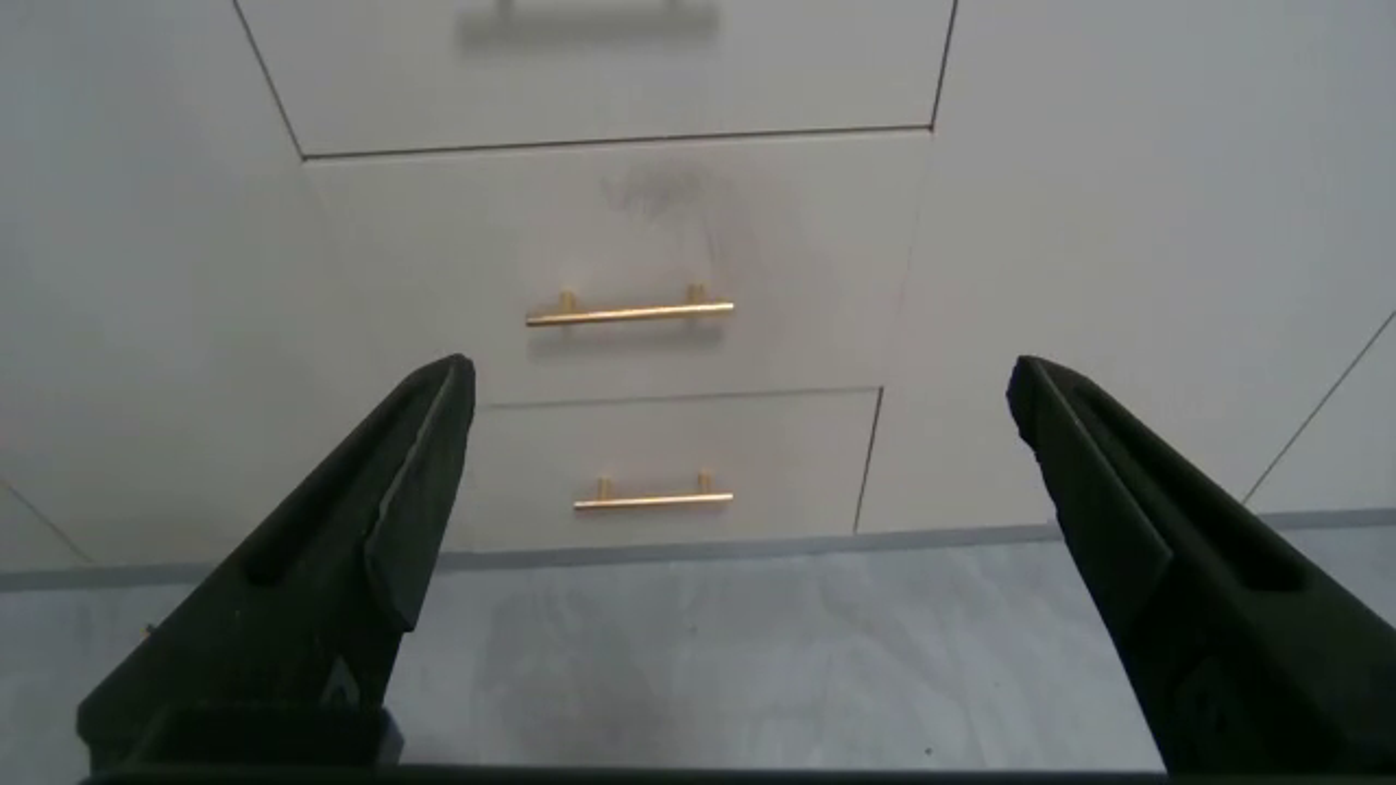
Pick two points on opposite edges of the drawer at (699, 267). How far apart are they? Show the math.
Actual size ≈ 38.8 cm
Endpoints: (355, 283), (906, 258)
Size in the image = √((906 - 355)² + (283 - 258)²) = 552 px
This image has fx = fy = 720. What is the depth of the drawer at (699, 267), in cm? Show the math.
Distance from the camera = focal length · actual size / size in the image = 720 · 38.8 / 552 = 50.6 cm
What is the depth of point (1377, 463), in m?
0.72
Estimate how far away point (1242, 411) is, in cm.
64.4
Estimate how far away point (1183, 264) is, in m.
0.52
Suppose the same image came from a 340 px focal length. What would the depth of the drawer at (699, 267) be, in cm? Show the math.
Distance from the camera = focal length · actual size / size in the image = 340 · 38.8 / 552 = 23.9 cm
